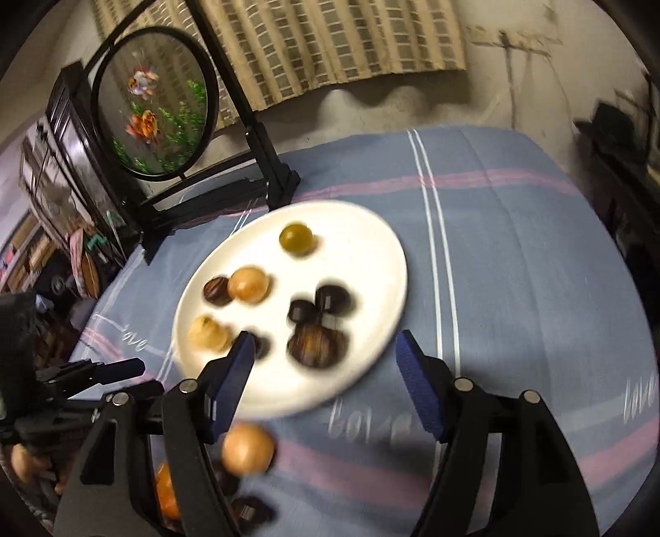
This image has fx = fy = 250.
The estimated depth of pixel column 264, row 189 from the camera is 388 mm.
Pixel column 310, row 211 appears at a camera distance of 313 mm.
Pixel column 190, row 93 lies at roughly 268 mm from the camera.
